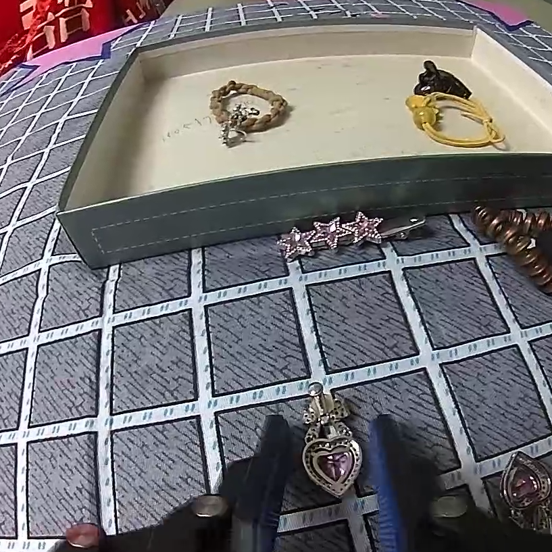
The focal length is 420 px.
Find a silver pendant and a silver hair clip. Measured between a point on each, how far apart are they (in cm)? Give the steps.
Silver pendant: at (331, 450), depth ~ 12.6 cm
Silver hair clip: at (331, 234), depth ~ 17.0 cm
Offset across the image ~ 7.6 cm
Depth offset = 17.0 - 12.6 = 4.4 cm
Straight-line distance = sqrt(offset across the image**2 + depth offset**2) = sqrt(7.6**2 + 4.4**2) = 8.8 cm
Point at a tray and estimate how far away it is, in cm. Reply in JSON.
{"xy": [226, 198], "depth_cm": 15.4}
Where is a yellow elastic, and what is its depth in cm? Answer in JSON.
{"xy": [425, 106], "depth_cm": 22.4}
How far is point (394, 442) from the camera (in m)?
0.107
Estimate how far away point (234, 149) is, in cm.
21.1
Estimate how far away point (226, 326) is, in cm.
15.2
